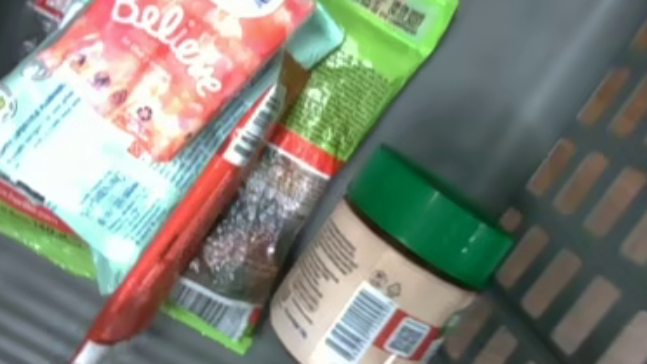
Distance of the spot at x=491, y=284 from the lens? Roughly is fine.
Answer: Approximately 22 centimetres.
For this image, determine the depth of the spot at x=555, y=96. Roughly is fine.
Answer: Approximately 24 centimetres.
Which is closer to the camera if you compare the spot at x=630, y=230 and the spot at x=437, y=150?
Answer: The spot at x=630, y=230.
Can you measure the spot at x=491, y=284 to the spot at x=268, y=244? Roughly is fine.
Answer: Approximately 9 centimetres.
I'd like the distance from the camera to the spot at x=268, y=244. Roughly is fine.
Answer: Approximately 24 centimetres.
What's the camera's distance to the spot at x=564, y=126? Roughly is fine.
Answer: Approximately 23 centimetres.
